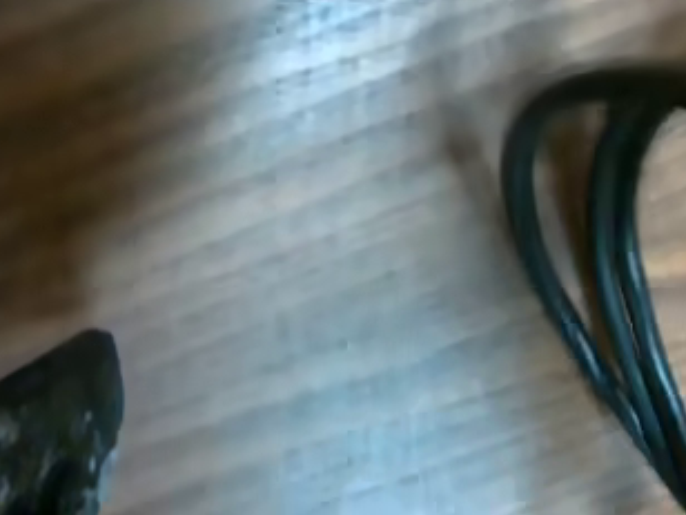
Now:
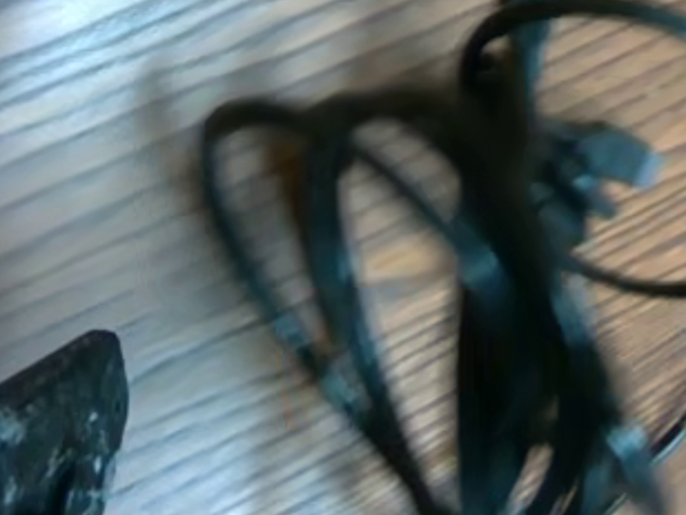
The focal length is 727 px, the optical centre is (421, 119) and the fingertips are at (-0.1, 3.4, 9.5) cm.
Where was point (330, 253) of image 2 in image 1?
[621, 248]
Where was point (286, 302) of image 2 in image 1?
[566, 296]
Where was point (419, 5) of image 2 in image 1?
out of view
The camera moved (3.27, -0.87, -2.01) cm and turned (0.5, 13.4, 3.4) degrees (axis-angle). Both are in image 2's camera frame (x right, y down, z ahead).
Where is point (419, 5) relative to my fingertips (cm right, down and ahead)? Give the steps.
Same point in image 1: out of view, so can't triangulate
Depth ≈ 17.1 cm
Right of the camera = (x - centre x) × depth / focal length = (419 - 421) × 17.1 / 727 = 0.0 cm
Down from the camera = (y - centre y) × depth / focal length = (5 - 119) × 17.1 / 727 = -2.7 cm
From the fingertips = (right, down, depth) - fingertips = (0.0, -2.7, 17.1) - (-0.1, 3.4, 9.5) = (0.1, -6.1, 7.6) cm
Between the fingers? no
